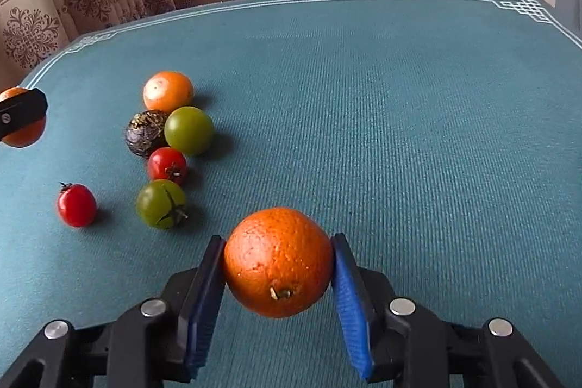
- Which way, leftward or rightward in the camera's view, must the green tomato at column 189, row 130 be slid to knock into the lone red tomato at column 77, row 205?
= leftward
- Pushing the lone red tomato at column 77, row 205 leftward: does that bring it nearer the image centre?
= no
